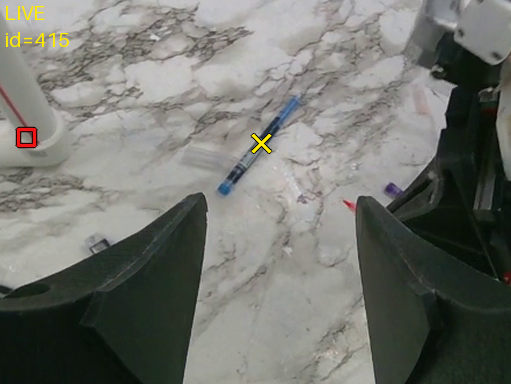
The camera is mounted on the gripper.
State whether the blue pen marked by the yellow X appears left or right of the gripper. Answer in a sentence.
From the hand's current position, the blue pen marked by the yellow X is to the left.
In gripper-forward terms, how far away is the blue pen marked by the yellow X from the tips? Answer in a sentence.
Moving straight along its axis, the tool tip reaches the level of the blue pen marked by the yellow X after 175 mm.
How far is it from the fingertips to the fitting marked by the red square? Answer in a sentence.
Measured at the fingertips, my distance to the fitting marked by the red square is 223 mm.
